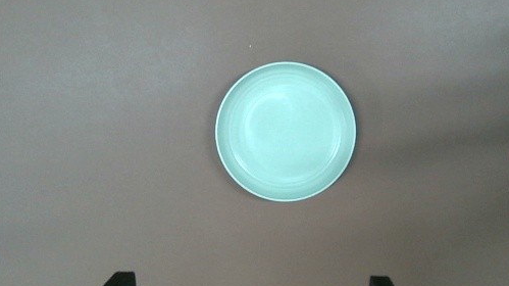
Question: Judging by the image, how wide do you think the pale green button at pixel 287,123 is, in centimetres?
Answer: Edge to edge, the pale green button at pixel 287,123 spans 18.8cm.

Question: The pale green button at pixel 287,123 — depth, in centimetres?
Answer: The range from the camera to the pale green button at pixel 287,123 is 54.4cm.

